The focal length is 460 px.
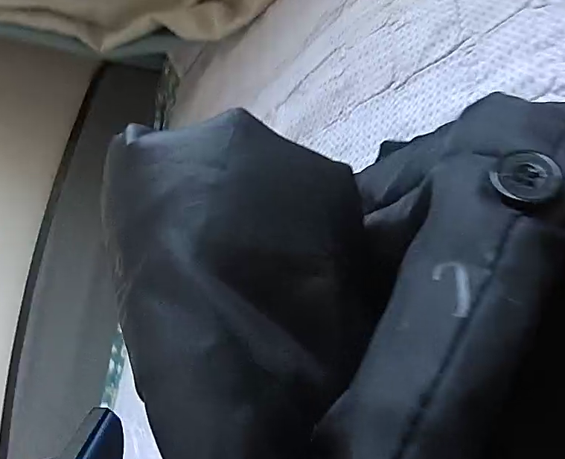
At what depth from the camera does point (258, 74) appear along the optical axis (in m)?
0.646

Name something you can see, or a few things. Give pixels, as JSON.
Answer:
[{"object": "black snap button", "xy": [529, 178]}]

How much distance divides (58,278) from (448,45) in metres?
0.968

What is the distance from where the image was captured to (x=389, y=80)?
357 mm

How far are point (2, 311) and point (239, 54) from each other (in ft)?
2.547

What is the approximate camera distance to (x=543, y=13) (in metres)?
0.227

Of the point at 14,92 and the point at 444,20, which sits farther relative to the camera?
the point at 14,92

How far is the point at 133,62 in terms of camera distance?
1.178 m

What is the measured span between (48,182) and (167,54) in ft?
1.450

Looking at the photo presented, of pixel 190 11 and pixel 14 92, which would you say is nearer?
pixel 190 11

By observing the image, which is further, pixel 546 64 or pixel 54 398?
pixel 54 398

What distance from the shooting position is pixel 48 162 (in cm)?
104.9

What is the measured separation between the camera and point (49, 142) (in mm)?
1061

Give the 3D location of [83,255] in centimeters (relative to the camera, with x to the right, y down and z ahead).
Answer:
(-47.5, 5.1, 102.5)

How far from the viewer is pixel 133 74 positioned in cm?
119.7

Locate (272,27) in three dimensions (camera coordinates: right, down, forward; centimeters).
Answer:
(-1.1, -30.5, 64.3)

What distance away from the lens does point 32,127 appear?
41.20 inches

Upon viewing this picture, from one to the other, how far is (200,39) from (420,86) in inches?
23.94
